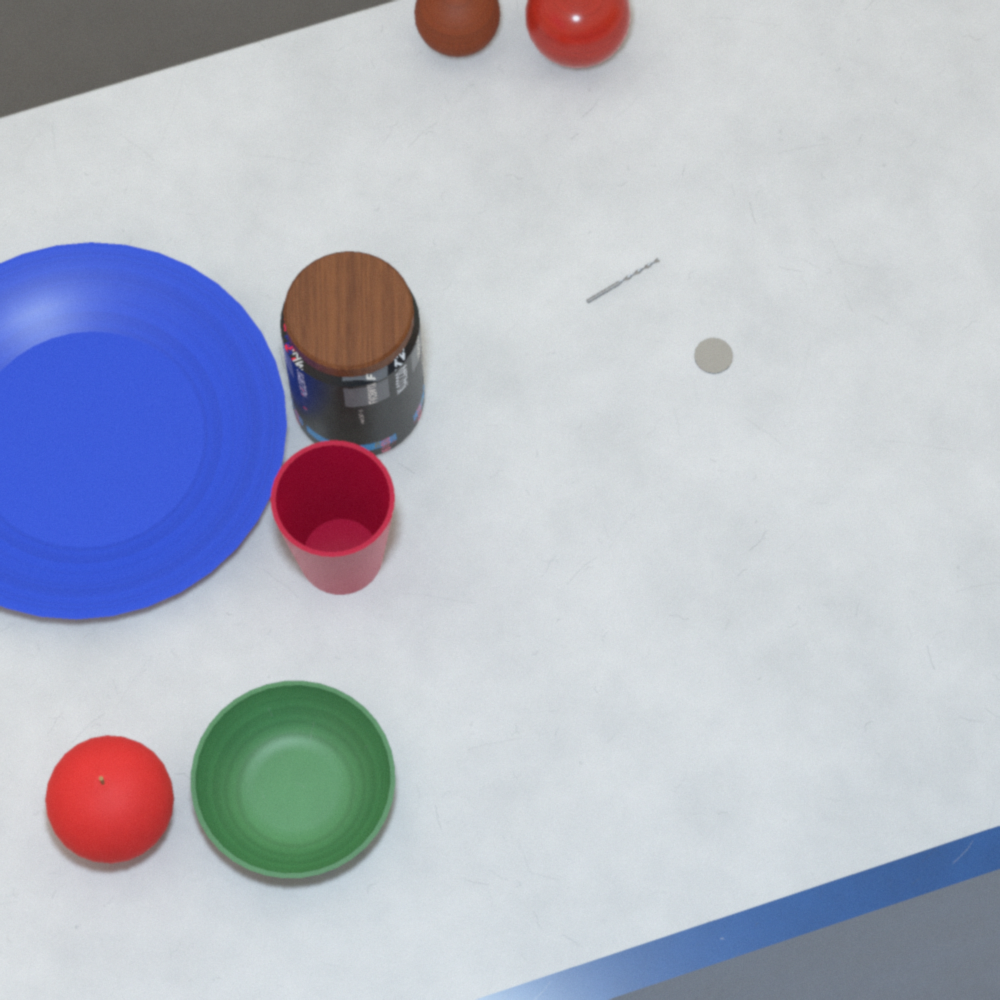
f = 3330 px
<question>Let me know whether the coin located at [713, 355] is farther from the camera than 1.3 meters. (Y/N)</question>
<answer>Y</answer>
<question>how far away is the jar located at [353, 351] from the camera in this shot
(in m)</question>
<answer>1.98 meters</answer>
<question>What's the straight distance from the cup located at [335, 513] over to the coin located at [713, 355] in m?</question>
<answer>0.26 meters</answer>
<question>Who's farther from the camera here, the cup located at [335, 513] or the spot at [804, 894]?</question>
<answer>The cup located at [335, 513]</answer>
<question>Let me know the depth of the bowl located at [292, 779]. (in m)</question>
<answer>2.03 meters</answer>
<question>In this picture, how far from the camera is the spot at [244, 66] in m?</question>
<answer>2.21 meters</answer>
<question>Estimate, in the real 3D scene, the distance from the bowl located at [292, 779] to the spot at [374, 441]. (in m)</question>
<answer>0.22 meters</answer>
